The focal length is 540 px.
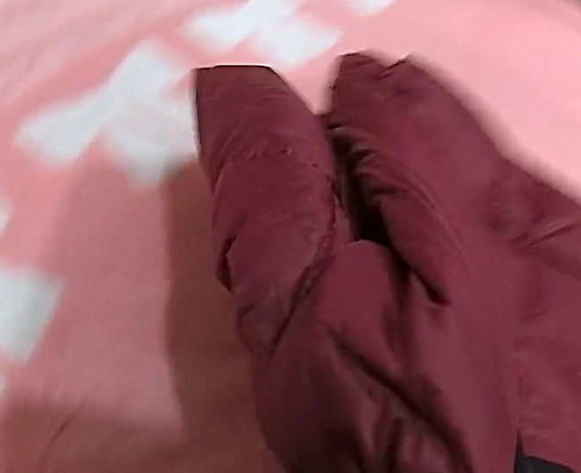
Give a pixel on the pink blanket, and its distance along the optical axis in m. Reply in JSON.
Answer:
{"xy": [7, 149], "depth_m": 0.270}

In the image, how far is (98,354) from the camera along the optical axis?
21.5 cm

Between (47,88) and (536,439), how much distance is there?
0.330 m

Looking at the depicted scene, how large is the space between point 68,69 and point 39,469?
0.243 m

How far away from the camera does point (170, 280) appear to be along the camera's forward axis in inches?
9.71

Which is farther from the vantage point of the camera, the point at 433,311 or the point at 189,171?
the point at 189,171

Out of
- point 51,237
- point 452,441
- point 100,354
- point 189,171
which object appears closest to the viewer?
point 452,441

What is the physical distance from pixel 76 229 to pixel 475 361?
21.5 cm

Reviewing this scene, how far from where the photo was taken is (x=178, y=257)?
25.5 cm

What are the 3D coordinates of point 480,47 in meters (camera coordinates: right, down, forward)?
(0.181, -0.194, 0.495)

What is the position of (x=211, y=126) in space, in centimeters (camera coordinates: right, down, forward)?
(-2.4, -3.2, 15.7)

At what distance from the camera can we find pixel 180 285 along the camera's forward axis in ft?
0.805

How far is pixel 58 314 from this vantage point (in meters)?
0.222

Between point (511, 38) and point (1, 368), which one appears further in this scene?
point (511, 38)

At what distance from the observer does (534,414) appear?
0.653ft

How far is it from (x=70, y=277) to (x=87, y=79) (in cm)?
14.6

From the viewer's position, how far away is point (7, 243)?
23.5 cm

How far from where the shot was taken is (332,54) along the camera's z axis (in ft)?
1.357
